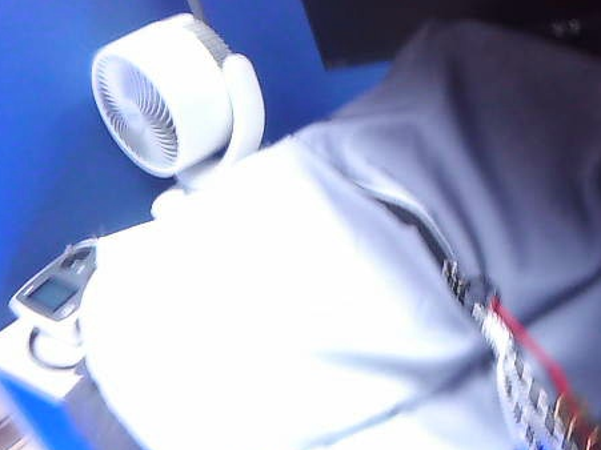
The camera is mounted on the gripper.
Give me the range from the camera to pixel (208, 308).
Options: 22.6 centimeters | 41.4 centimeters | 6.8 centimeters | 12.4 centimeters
41.4 centimeters
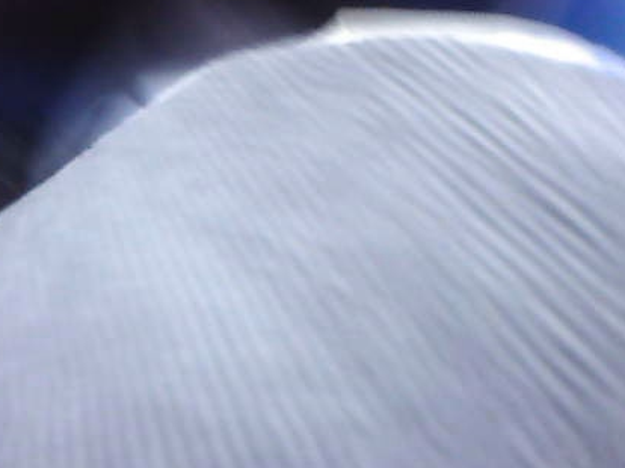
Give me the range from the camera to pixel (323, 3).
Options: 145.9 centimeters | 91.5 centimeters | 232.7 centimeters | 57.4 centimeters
57.4 centimeters
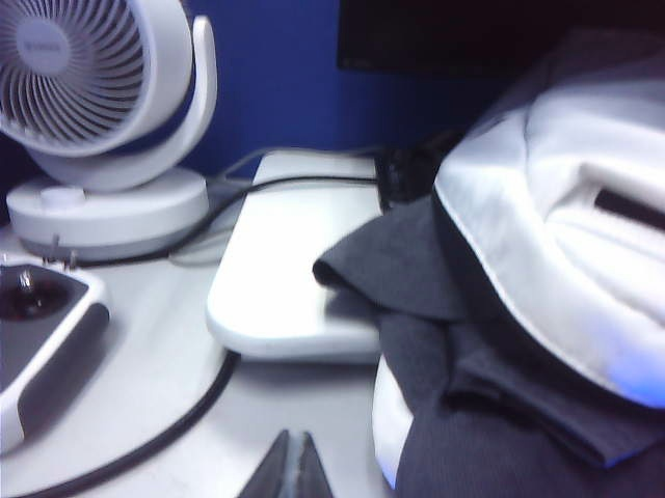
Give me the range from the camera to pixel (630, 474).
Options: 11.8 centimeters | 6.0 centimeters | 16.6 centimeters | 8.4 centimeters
16.6 centimeters
